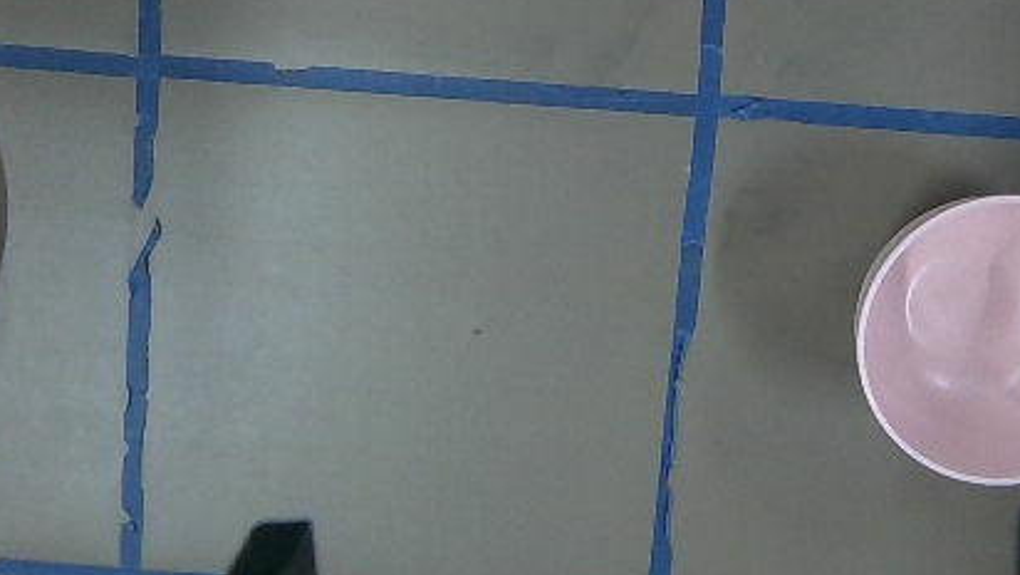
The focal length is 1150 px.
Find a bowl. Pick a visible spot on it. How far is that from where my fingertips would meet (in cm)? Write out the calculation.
Where the fingertips would meet: at (659, 542), depth ~ 16.0 cm
Bowl: at (1006, 308), depth ~ 51.0 cm
Ahead = object depth - fingertip depth = 51.0 - 16.0 = 35.0 cm
Right of the fingertips ~ 18.0 cm
Down from the fingertips ~ 2.2 cm
Total distance = sqrt(ahead**2 + right**2 + down**2) = sqrt(35.0**2 + 18.0**2 + 2.2**2) = 39.4 cm
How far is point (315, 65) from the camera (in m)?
0.50
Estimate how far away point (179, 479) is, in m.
0.52
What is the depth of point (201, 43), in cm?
49.6
